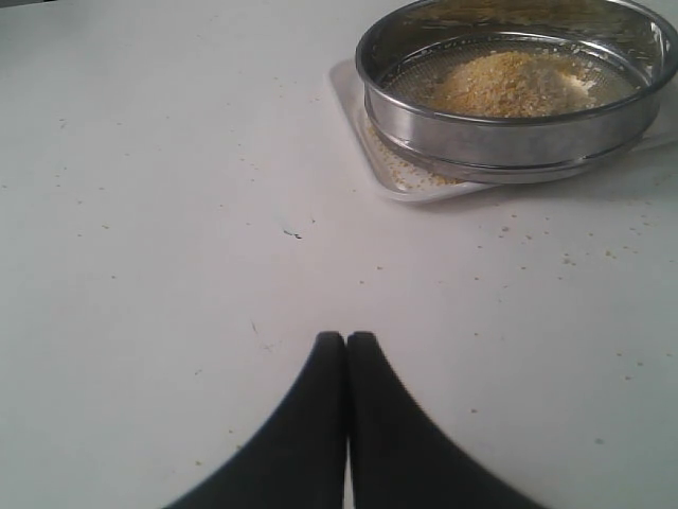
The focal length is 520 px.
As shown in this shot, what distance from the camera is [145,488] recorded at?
0.222 metres

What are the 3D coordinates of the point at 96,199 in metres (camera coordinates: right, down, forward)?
(-0.170, -0.022, 0.372)

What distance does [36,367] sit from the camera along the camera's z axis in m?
0.273

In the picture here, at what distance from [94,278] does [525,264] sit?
0.252 m

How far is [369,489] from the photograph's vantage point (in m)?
0.063

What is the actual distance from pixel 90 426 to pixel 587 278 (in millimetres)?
259

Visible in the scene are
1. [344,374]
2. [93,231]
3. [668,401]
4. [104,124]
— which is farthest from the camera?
[104,124]

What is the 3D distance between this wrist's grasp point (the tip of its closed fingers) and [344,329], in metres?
0.153

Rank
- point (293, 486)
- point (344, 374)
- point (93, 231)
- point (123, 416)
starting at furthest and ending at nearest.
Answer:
point (93, 231) → point (123, 416) → point (344, 374) → point (293, 486)

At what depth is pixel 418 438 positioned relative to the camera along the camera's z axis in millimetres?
75

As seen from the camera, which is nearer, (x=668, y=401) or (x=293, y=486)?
(x=293, y=486)

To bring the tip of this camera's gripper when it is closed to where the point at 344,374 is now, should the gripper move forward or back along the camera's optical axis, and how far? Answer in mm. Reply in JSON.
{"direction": "back", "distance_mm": 26}

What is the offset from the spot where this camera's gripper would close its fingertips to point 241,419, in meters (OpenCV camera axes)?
(-0.046, 0.054, 0.121)

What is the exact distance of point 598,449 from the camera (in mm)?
216

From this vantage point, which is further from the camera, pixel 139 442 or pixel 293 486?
pixel 139 442

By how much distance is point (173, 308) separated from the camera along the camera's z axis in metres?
0.293

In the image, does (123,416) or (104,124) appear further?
(104,124)

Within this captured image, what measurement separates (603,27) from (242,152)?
0.290m

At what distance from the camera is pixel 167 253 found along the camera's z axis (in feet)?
1.066

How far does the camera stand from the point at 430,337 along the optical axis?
0.262 metres

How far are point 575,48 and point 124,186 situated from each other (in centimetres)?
36.5

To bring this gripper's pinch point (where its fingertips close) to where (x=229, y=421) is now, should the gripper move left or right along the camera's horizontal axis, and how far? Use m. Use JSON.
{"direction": "left", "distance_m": 0.051}

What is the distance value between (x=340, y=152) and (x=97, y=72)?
0.942 feet

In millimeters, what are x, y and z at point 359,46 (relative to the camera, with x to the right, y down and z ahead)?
(16, -136, 385)

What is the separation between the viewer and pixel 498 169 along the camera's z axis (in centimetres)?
30.9

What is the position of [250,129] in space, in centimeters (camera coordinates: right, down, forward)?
(-6.9, -8.1, 41.8)

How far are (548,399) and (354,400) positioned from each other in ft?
0.584
